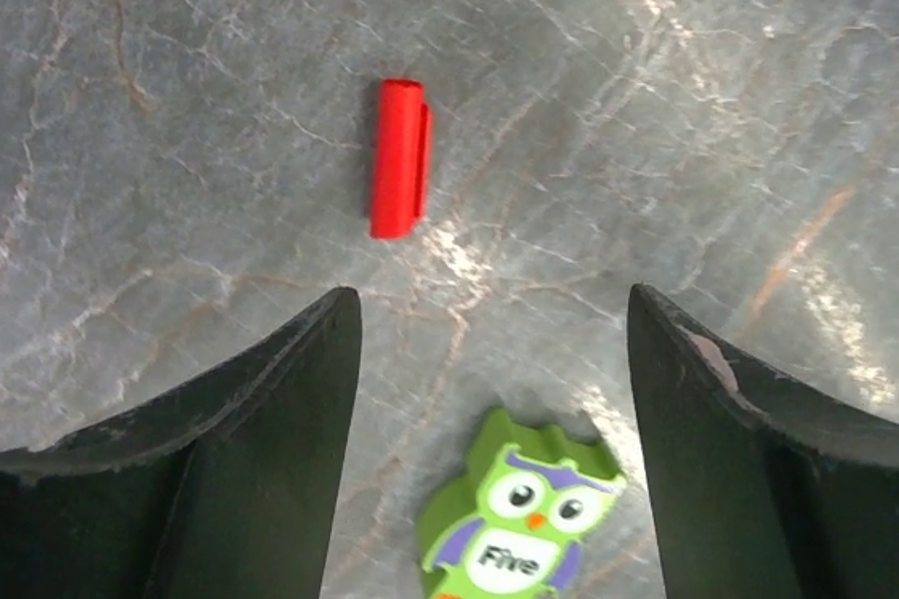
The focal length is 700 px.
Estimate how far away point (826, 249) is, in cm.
23.6
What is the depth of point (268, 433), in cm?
9.7
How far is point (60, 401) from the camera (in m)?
0.190
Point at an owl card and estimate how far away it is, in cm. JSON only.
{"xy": [520, 524], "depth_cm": 22.1}
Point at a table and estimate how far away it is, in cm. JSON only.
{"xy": [771, 23], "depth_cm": 20.2}
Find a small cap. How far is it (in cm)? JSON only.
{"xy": [398, 157], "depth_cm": 18.2}
